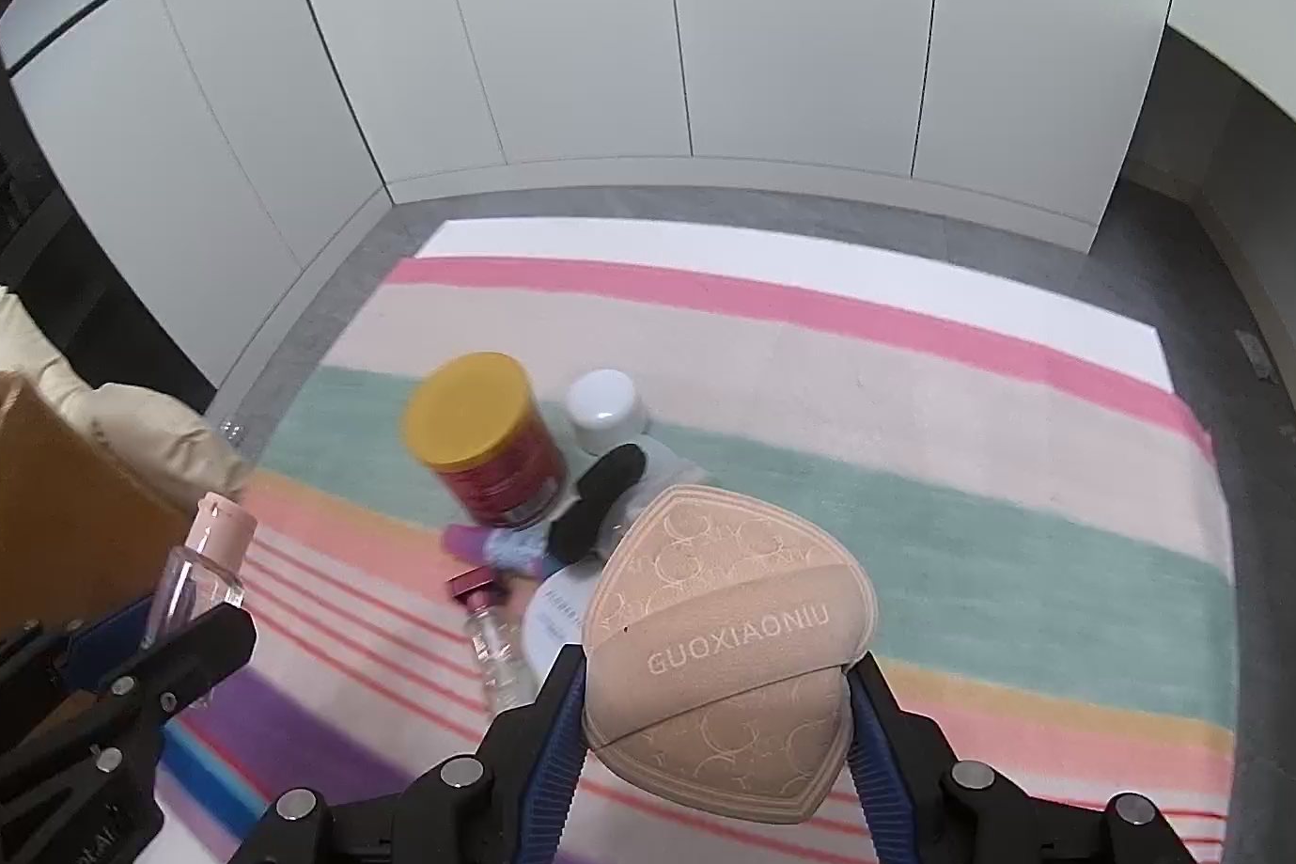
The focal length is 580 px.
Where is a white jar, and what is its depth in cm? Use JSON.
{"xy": [605, 410], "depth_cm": 24.9}
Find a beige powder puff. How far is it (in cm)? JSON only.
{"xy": [723, 664], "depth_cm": 10.3}
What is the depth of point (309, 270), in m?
1.084
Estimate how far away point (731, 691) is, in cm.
10.2
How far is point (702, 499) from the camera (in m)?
0.119
